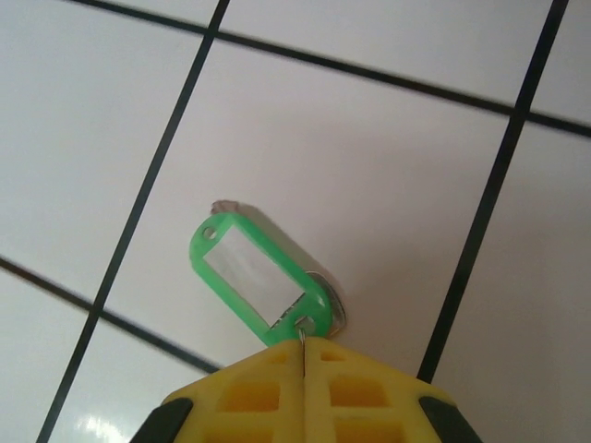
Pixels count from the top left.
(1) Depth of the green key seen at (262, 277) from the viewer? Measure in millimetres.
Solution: 108 mm.
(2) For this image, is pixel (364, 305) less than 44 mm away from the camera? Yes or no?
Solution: No.
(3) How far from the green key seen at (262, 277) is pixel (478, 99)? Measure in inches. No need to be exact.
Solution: 3 in.
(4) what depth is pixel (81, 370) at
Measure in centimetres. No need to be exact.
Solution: 12 cm.
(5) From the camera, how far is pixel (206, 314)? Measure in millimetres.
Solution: 110 mm.
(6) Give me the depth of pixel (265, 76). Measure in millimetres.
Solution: 116 mm.
